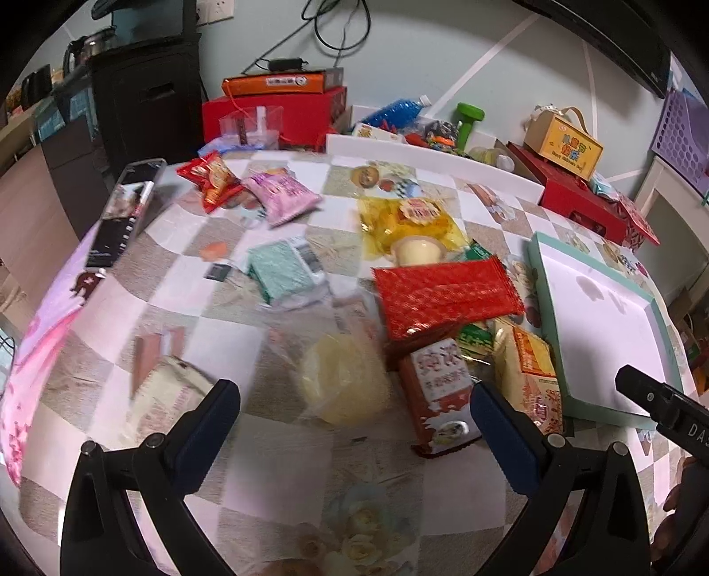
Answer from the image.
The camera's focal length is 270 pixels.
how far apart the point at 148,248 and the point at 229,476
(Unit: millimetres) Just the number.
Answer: 227
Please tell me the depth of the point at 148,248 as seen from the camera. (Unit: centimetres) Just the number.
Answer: 21.6
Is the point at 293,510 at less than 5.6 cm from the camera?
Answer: No
